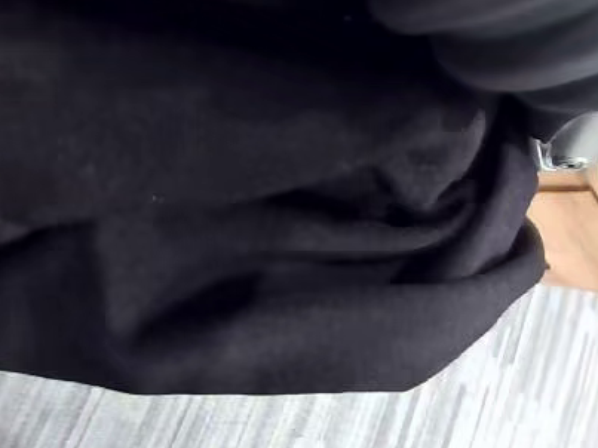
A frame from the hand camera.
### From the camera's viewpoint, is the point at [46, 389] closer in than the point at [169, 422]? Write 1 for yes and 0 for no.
1

